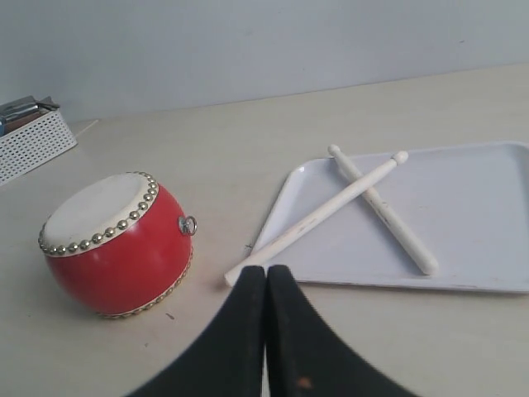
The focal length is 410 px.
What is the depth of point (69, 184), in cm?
77.1
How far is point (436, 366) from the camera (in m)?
0.277
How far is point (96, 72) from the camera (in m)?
0.947
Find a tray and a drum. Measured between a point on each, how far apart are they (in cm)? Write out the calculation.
Tray: pixel (459, 196), depth ≈ 39.3 cm
Drum: pixel (114, 244), depth ≈ 36.6 cm
Gap in the image plane ≈ 32.4 cm
Depth gap = 39.3 − 36.6 = 2.7 cm
Total distance = √(gap in the image plane² + depth gap²) = √(32.4² + 2.7²) = 32.5 cm
